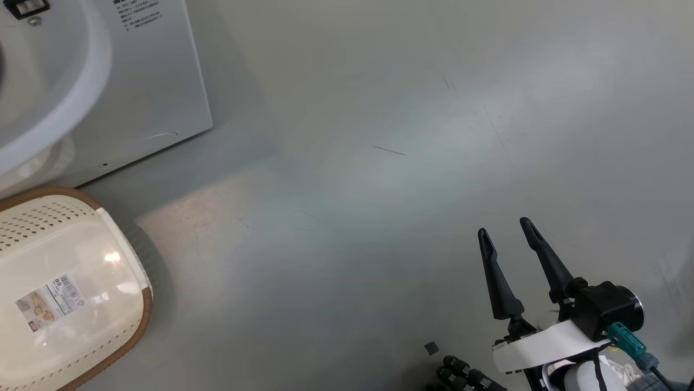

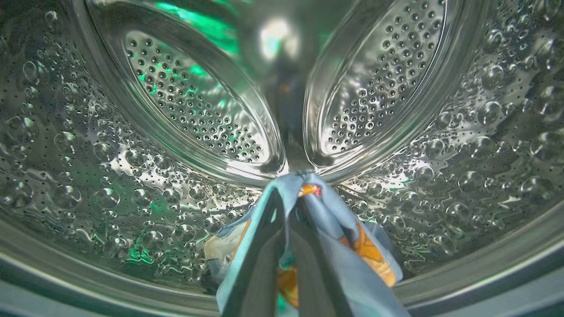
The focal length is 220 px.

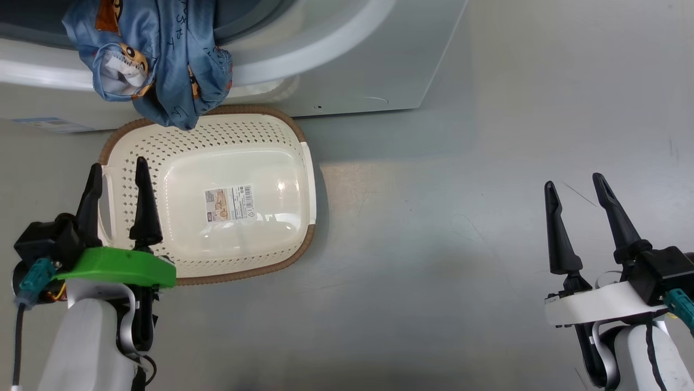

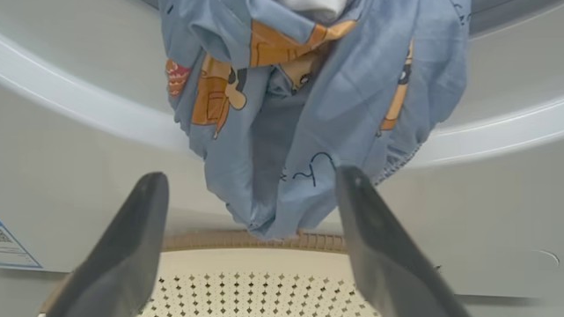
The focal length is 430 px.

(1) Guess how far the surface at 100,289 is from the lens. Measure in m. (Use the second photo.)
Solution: 0.145 m
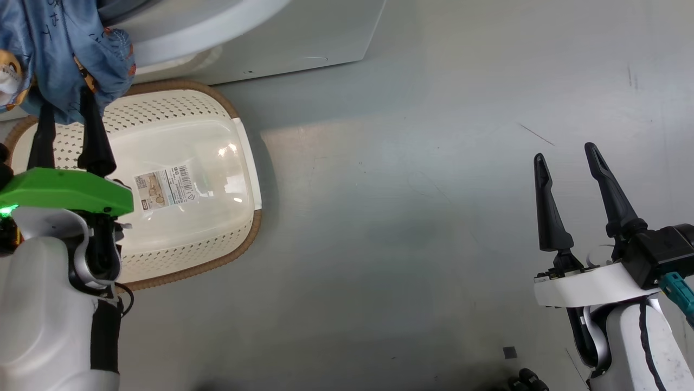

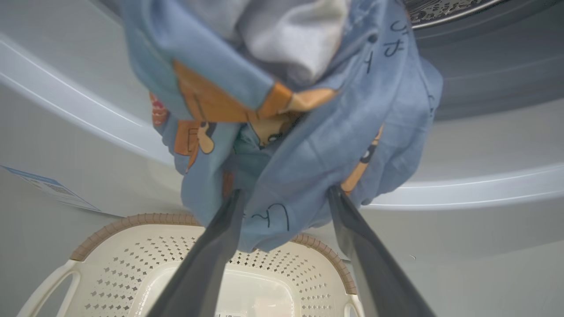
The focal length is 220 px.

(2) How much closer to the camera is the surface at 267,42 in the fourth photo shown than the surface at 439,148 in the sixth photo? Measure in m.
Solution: 0.027 m
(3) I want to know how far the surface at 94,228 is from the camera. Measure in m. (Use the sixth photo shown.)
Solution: 0.304 m
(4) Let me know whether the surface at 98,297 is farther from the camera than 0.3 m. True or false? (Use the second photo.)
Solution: false
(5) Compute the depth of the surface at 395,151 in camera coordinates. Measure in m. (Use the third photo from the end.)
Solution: 0.191 m
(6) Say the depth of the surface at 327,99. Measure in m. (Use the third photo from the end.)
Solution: 0.165 m
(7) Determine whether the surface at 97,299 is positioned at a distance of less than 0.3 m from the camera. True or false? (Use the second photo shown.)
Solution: true
